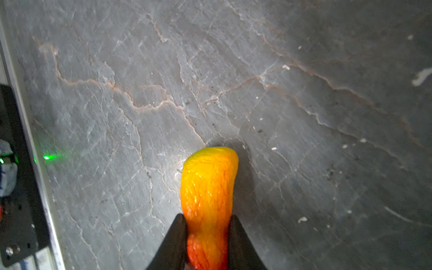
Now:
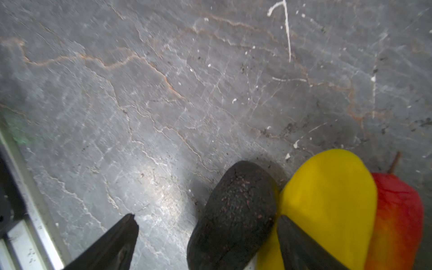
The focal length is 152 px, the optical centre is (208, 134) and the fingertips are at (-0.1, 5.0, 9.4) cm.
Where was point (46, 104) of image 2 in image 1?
[73, 135]
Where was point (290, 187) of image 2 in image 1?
out of view
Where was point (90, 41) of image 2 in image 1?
[122, 65]
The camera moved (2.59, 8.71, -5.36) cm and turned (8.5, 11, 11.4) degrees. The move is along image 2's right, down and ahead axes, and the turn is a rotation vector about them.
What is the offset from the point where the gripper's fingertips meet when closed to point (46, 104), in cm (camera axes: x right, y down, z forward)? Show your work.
Match in image 1: (73, 135)
Lens distortion: small
With the camera's turn undone = (73, 135) rotated by (-8.5, -11, -11.4) degrees = (10, 198)
Shift in y = 198 − 104 = 94 px
Pixels from centre = 198 − 134 = 64 px
Depth = (focal length × move down − pixels from centre × move ahead) ÷ shift = (152 × 8.71 − 64 × (-5.36)) ÷ 94 = (1323.92 − (-343.04)) ÷ 94 = 1666.96 ÷ 94 = 17.7 cm
Right of the camera ≈ -18.8 cm
Down from the camera ≈ -3.3 cm
From the fingertips = (right, down, depth) − fingertips = (-18.8, -3.3, 17.7) − (-0.1, 5.0, 9.4) = (-18.7, -8.3, 8.3) cm
Would closing now pinch that exact spot? no
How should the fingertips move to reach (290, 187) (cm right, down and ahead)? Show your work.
Match in image 1: out of view, so can't triangulate
Estimated depth ≈ 10.7 cm
Right of the camera ≈ 5.8 cm
Down from the camera ≈ 3.5 cm
From the fingertips = (right, down, depth) − fingertips = (5.8, 3.5, 10.7) − (-0.1, 5.0, 9.4) = (5.9, -1.5, 1.3) cm
Would closing now pinch that exact spot? no
